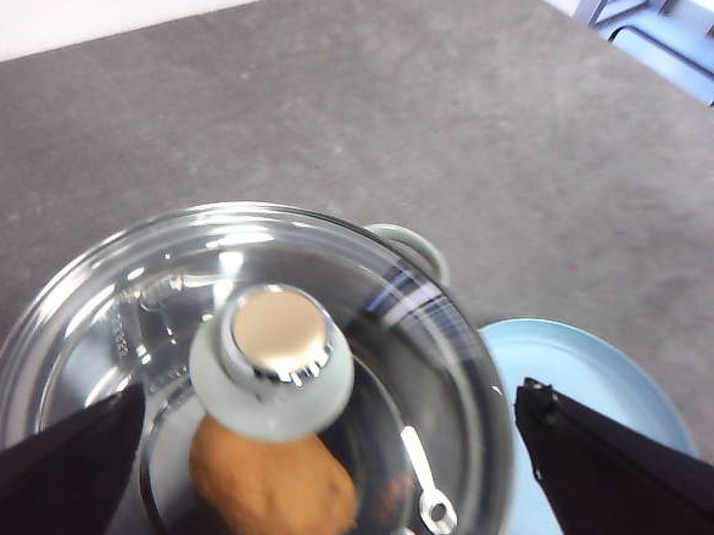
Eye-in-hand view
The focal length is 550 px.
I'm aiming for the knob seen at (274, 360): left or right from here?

Left!

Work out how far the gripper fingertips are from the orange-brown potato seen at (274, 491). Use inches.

6.5 inches from the fingertips.

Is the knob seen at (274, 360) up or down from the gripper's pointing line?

In gripper coordinates, the vertical direction toward the knob seen at (274, 360) is down.

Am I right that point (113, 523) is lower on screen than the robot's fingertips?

Yes.

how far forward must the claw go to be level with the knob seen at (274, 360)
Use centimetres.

About 8.0 centimetres.

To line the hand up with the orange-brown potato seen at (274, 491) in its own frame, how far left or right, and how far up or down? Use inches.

Move 1.1 inches to the left and 4.8 inches down.

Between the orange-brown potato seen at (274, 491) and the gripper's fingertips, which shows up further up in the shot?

In the shot, the gripper's fingertips appear further up.

